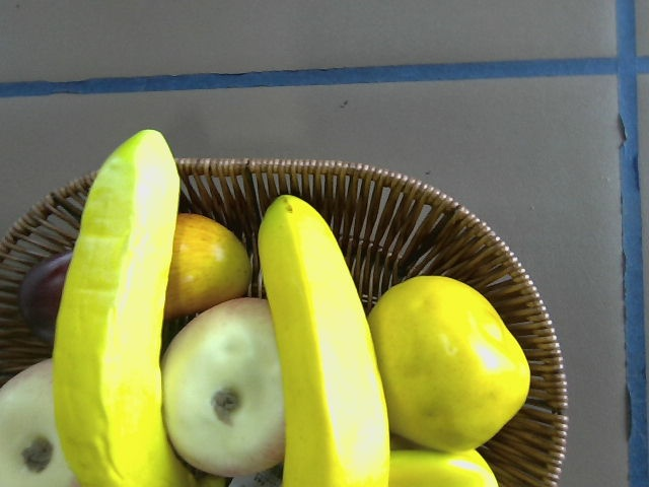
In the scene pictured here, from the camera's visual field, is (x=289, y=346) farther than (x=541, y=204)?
No

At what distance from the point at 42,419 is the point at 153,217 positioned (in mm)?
104

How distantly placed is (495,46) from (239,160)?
0.163 metres

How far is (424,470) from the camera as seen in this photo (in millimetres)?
196

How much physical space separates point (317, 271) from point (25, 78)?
10.07 inches

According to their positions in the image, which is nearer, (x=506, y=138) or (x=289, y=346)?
(x=289, y=346)

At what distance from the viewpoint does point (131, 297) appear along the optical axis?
7.44 inches

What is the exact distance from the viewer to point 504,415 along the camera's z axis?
0.192 m

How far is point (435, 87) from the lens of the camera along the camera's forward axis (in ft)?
0.901

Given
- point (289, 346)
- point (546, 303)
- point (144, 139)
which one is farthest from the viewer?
point (546, 303)

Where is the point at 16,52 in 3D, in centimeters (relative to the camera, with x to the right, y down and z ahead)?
(-20.6, -12.7, 31.1)

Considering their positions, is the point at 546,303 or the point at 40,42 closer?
the point at 546,303

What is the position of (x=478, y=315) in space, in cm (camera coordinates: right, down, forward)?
(6.6, 3.1, 20.2)

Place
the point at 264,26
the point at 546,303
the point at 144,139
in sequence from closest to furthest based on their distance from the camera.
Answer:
the point at 144,139 < the point at 546,303 < the point at 264,26

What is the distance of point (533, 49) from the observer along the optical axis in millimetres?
269

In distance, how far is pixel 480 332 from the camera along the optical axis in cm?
19.5

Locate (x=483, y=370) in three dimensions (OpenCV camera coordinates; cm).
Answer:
(6.3, 5.1, 18.7)

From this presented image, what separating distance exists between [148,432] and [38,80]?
0.812 ft

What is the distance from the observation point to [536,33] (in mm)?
269

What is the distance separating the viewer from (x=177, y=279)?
22.6cm

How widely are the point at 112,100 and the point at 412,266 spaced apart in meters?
0.216

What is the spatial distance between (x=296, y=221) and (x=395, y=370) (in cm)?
7.8

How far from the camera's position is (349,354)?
0.597 ft
